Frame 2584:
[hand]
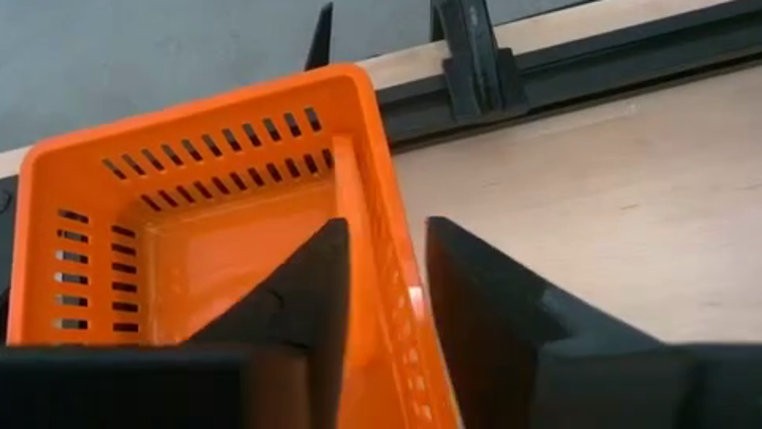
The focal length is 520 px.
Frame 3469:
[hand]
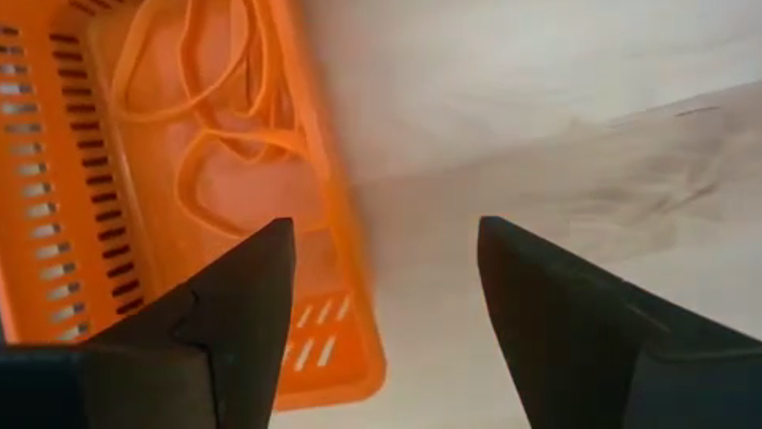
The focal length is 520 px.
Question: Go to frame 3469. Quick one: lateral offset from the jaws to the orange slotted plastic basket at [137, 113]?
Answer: 9.3 centimeters to the left

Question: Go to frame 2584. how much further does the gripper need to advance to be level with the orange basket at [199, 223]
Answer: roughly 8.2 centimeters

